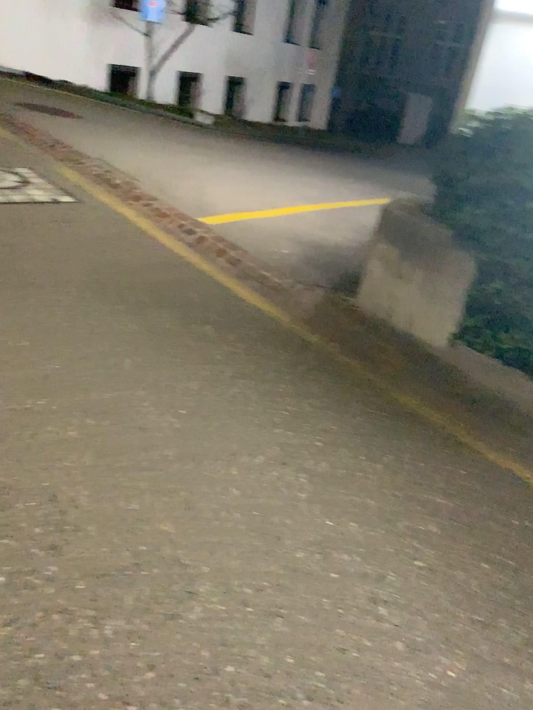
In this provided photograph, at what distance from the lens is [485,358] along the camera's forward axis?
338 centimetres

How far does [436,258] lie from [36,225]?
2780 mm

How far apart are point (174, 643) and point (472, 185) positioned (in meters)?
2.56

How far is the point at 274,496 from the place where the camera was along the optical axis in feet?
7.12

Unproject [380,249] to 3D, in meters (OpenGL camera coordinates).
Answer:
(0.74, 0.63, -3.79)

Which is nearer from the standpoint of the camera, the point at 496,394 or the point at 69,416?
the point at 69,416

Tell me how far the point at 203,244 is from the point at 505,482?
2903 millimetres

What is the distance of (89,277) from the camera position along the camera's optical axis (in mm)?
3633

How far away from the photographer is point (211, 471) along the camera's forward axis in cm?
223

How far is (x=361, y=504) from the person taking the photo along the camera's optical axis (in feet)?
7.28

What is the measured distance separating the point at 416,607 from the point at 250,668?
588mm

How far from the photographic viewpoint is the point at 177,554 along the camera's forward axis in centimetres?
182

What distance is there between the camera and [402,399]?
303cm

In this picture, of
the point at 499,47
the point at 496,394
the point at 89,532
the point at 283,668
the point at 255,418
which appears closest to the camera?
the point at 283,668

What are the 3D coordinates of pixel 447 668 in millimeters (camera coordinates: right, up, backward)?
(510, -904, -1660)

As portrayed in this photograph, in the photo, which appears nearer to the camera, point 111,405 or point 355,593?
point 355,593

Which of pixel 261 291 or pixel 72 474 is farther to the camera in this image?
pixel 261 291

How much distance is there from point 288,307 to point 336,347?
540mm

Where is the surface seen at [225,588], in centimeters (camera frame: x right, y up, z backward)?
(-12, -71, -175)

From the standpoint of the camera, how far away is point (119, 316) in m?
3.24

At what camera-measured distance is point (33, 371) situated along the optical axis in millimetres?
2580

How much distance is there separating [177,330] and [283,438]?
1036mm

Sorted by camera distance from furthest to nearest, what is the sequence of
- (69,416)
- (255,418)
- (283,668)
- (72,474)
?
(255,418) → (69,416) → (72,474) → (283,668)
